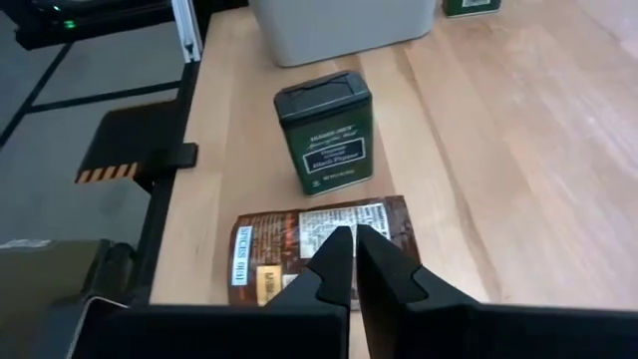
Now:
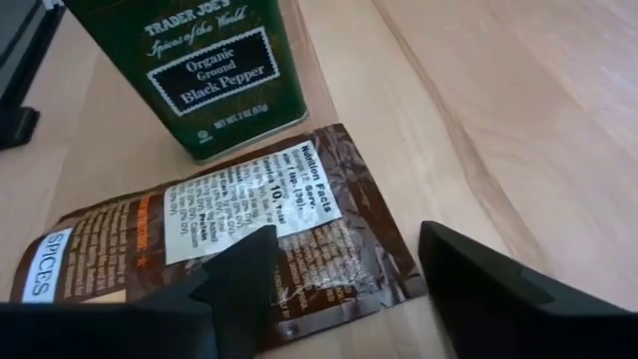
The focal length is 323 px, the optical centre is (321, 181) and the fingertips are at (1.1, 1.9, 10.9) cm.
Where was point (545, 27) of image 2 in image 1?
[525, 136]
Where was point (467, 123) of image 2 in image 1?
[467, 194]
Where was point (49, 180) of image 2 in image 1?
[217, 193]
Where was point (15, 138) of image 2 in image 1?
[189, 163]
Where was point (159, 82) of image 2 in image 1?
[306, 159]
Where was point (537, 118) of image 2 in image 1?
[507, 197]
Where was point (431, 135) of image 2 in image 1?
[445, 200]
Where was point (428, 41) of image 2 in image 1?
[451, 138]
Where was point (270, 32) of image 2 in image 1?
[366, 139]
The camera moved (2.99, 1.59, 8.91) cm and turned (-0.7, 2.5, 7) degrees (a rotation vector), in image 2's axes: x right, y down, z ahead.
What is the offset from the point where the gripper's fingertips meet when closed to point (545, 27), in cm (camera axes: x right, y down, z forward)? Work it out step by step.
In image 1: (525, 136)
Lens distortion: small
Corrected for the turn = (525, 136) rotated by (0.7, -2.5, -7) degrees = (499, 110)
Parallax in y = 110 - 27 = 83 px
Pixels from centre = 110 - 181 = -71 px
Depth = (focal length * move down - pixels from centre * move ahead) / parallax = (323 * 1.59 - (-71) * 8.91) / 83 = (513.57 - (-632.61)) / 83 = 1146.18 / 83 = 13.8 cm
Right of the camera: about 9.7 cm
Down from the camera: about -6.7 cm
From the fingertips = (right, down, depth) - fingertips = (9.7, -6.7, 13.8) - (1.1, 1.9, 10.9) = (8.6, -8.6, 2.9) cm
Would the fingertips close on that exact spot? no
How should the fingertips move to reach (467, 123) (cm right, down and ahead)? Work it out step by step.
In image 1: (467, 194)
Lens distortion: small
Corrected for the turn = (467, 194) rotated by (0.7, -2.5, -7) degrees = (451, 173)
Parallax in y = 173 - 123 = 50 px
Pixels from centre = 173 - 181 = -8 px
Depth = (focal length * move down - pixels from centre * move ahead) / parallax = (323 * 1.59 - (-8) * 8.91) / 50 = (513.57 - (-71.28)) / 50 = 584.85 / 50 = 11.7 cm
Right of the camera = (x - centre x) * depth / focal length = (467 - 321) * 11.7 / 323 = 5.3 cm
Down from the camera = (y - centre y) * depth / focal length = (123 - 181) * 11.7 / 323 = -2.1 cm
From the fingertips = (right, down, depth) - fingertips = (5.3, -2.1, 11.7) - (1.1, 1.9, 10.9) = (4.2, -4.0, 0.8) cm
Would the fingertips close on that exact spot? no
